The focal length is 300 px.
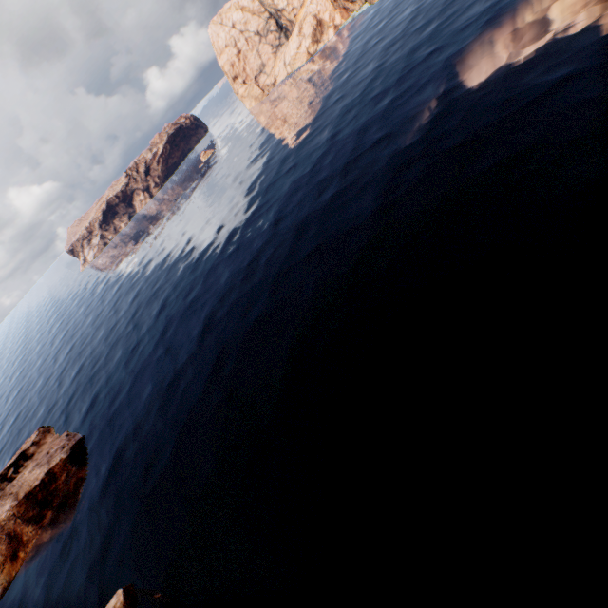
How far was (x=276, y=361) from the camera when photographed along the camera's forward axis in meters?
30.1

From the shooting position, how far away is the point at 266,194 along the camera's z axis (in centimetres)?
5775

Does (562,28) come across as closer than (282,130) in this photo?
Yes

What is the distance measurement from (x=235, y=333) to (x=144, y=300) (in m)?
39.5

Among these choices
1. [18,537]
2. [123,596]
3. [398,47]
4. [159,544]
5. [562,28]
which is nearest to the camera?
[123,596]

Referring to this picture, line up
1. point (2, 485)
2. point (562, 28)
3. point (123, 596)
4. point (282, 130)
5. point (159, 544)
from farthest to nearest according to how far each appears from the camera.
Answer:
point (282, 130) > point (2, 485) > point (562, 28) > point (159, 544) > point (123, 596)

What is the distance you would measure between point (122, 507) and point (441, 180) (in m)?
47.2

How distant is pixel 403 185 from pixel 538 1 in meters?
30.7

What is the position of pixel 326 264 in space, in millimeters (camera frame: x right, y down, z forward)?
(2501, -4417, 34062)

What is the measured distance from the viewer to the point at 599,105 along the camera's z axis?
24.0 metres

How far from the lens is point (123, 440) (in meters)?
39.5

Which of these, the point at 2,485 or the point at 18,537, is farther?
the point at 2,485

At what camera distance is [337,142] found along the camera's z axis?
50.8 metres

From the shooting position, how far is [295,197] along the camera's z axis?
161 feet

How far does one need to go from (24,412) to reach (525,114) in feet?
364

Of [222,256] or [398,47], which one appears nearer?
[222,256]

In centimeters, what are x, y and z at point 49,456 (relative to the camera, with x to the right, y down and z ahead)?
(-3801, 2281, 4547)

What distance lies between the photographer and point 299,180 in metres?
51.6

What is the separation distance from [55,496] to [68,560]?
12.1 metres

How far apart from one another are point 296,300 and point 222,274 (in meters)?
20.7

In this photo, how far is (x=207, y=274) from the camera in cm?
5344

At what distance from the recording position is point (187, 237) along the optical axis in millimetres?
73938

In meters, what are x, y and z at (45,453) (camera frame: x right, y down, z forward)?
(-40.93, 23.66, 48.06)
